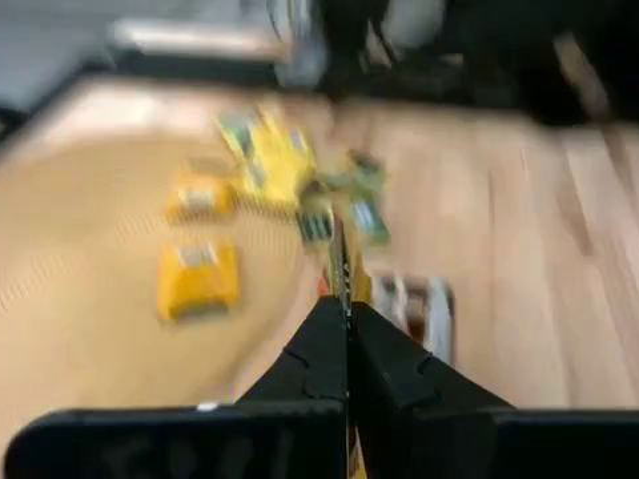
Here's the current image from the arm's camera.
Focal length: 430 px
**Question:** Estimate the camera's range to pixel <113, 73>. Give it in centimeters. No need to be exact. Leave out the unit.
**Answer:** 61

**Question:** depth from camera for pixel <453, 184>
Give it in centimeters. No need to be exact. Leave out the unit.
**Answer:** 44

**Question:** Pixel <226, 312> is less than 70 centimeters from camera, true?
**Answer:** Yes.

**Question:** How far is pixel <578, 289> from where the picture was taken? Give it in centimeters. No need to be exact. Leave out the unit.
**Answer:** 35

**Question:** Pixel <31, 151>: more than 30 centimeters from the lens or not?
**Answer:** Yes.

